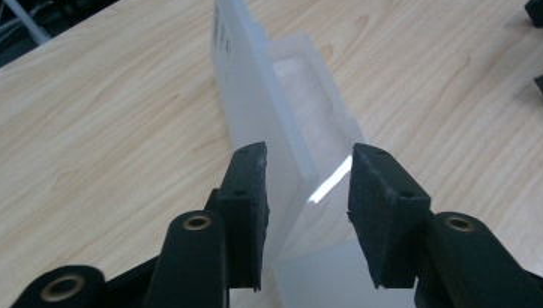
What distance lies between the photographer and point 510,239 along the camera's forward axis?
161 mm

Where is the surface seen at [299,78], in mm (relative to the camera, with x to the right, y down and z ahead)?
(22, -58, 251)

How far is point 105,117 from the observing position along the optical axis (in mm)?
263

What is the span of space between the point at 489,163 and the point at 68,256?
259 mm

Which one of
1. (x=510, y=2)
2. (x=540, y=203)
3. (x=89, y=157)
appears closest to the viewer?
(x=540, y=203)

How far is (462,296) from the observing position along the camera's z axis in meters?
0.054

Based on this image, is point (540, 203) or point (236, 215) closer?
point (236, 215)

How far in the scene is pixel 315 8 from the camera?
11.88 inches

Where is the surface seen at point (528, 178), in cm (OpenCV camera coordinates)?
(14.4, 1.3, 17.8)

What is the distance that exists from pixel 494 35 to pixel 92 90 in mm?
332

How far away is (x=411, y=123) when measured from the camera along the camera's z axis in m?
0.211

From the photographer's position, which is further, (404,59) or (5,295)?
(404,59)

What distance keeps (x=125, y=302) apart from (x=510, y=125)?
0.749 feet

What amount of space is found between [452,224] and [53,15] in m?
1.874

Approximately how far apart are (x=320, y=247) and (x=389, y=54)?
0.534 feet

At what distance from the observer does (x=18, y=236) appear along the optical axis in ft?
0.696

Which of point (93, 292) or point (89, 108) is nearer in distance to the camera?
point (93, 292)

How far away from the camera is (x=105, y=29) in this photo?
33.9 cm

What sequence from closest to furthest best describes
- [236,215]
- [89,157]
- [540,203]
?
[236,215], [540,203], [89,157]

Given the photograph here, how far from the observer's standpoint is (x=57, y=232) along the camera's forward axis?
8.24 inches

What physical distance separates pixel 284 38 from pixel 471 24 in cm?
15.2

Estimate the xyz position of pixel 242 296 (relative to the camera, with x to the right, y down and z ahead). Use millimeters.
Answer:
(-15, 74, 167)

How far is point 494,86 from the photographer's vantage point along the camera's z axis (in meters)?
0.218
